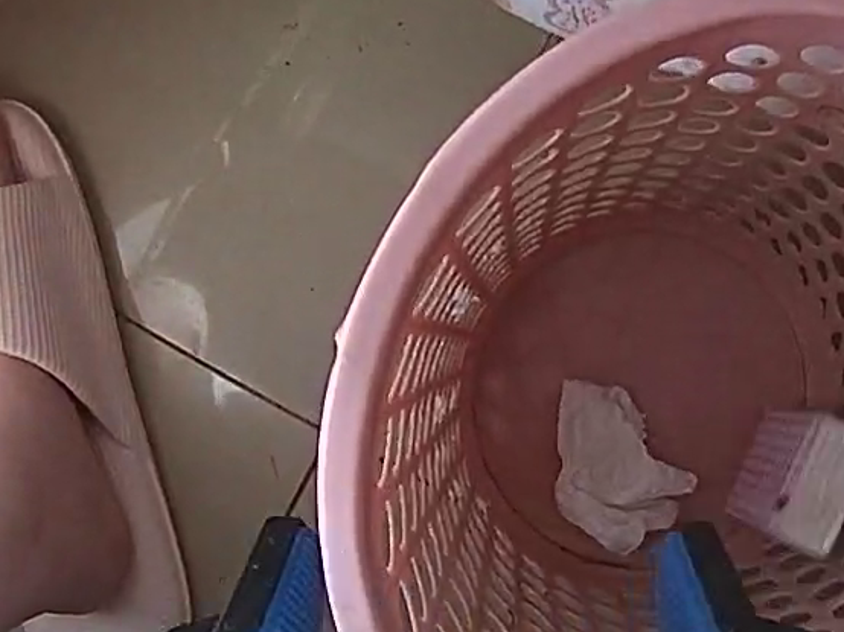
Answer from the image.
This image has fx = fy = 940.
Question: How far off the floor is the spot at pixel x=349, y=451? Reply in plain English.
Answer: Its height is 8.5 inches.

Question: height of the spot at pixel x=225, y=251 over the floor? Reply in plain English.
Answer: It's 0.0 inches up.

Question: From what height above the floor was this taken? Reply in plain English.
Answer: It's 16.2 inches up.

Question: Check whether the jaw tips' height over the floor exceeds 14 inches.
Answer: no

